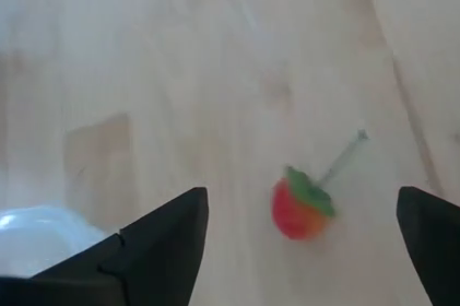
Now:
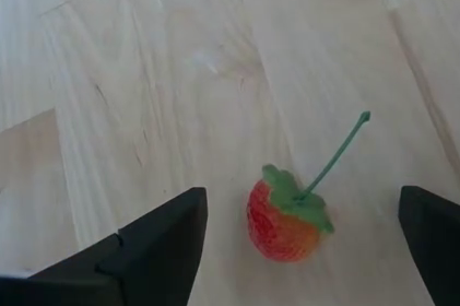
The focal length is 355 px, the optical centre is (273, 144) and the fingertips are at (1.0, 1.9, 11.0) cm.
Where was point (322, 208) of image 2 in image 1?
[328, 200]
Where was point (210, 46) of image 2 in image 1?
[253, 72]
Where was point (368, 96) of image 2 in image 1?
[370, 121]
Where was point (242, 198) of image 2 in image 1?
[268, 189]
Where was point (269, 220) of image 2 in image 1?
[287, 207]
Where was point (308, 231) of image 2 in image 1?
[317, 216]
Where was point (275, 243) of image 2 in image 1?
[291, 224]
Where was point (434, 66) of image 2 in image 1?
[422, 103]
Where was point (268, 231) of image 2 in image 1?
[286, 215]
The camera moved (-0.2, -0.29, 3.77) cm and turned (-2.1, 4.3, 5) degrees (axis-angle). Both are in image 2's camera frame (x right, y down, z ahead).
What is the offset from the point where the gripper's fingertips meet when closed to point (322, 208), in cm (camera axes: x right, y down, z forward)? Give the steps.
Match in image 1: (328, 200)
Lens distortion: small
With the camera's turn undone = (328, 200) rotated by (2.1, -4.3, -5) degrees = (305, 183)
Parallax in y = 183 - 208 = -25 px
Pixels from centre = 183 - 144 = 39 px
Depth = (focal length * move down - pixels from centre * move ahead) / parallax = (355 * (-0.29) - 39 * 3.77) / (-25) = (-102.95 - 147.03) / (-25) = -249.98 / (-25) = 10.0 cm
Right of the camera = (x - centre x) * depth / focal length = (322 - 273) * 10.0 / 355 = 1.4 cm
Down from the camera = (y - centre y) * depth / focal length = (208 - 144) * 10.0 / 355 = 1.8 cm
From the fingertips = (right, down, depth) - fingertips = (1.4, 1.8, 10.0) - (1.0, 1.9, 11.0) = (0.4, -0.1, -1.0) cm
Between the fingers? yes
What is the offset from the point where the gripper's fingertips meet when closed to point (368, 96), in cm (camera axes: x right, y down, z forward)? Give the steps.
Match in image 1: (370, 121)
Lens distortion: small
With the camera's turn undone = (370, 121) rotated by (2.1, -4.3, -5) degrees = (339, 101)
Parallax in x = 339 - 368 = -29 px
Pixels from centre = 339 - 273 = 66 px
Depth = (focal length * move right - pixels from centre * move ahead) / parallax = (355 * (-0.2) - 66 * 3.77) / (-29) = (-71 - 248.82) / (-29) = -319.82 / (-29) = 11.0 cm
Right of the camera = (x - centre x) * depth / focal length = (368 - 273) * 11.0 / 355 = 2.9 cm
Down from the camera = (y - centre y) * depth / focal length = (96 - 144) * 11.0 / 355 = -1.5 cm
From the fingertips = (right, down, depth) - fingertips = (2.9, -1.5, 11.0) - (1.0, 1.9, 11.0) = (1.9, -3.4, 0.0) cm
Between the fingers? no
